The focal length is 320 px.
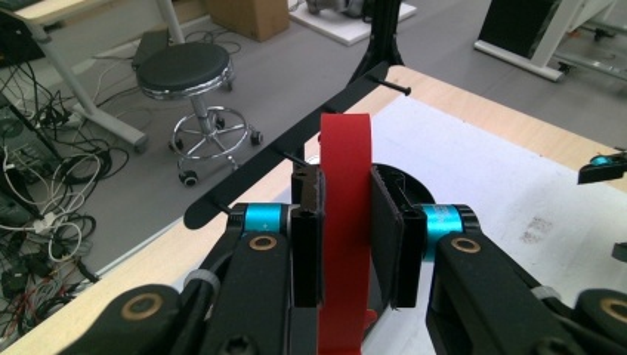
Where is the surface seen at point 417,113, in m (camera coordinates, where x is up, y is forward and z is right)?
(0.116, 0.576, 0.187)

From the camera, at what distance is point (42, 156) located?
1.283m

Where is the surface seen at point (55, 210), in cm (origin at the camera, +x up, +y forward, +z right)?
(-12.7, 121.5, -98.6)

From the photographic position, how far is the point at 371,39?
1.380 meters

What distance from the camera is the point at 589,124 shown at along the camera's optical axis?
1488mm

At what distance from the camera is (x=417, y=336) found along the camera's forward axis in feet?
1.101

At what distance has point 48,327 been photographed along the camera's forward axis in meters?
0.367

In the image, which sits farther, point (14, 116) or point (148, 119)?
point (148, 119)

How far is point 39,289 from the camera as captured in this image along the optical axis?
1023mm

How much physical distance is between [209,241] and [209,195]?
229mm

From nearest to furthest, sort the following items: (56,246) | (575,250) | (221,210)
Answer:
(221,210), (575,250), (56,246)

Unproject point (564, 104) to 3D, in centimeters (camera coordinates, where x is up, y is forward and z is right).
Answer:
(36.6, 158.9, 125.0)

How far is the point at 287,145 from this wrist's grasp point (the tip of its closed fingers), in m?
0.159

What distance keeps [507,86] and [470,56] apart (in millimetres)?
324

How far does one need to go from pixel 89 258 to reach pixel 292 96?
112.9cm

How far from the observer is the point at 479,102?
61.8 cm

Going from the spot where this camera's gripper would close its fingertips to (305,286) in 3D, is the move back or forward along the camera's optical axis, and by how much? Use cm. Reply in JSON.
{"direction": "back", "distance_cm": 3.4}

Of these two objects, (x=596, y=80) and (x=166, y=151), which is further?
(x=596, y=80)

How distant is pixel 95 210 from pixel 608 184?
149.4 centimetres

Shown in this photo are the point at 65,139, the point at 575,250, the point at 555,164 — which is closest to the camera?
the point at 575,250

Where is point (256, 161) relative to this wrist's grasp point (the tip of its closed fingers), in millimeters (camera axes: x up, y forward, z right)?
(19, 136, -54)

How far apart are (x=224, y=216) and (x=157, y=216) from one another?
2.917ft

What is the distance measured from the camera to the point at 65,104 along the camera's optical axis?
161.5 cm

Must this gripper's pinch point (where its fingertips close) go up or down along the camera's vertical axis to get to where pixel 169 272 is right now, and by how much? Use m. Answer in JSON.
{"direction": "down", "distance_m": 0.114}

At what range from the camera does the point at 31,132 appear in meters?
1.225

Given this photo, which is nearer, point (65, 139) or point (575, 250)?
point (575, 250)

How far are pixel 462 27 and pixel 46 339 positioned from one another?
2524 millimetres
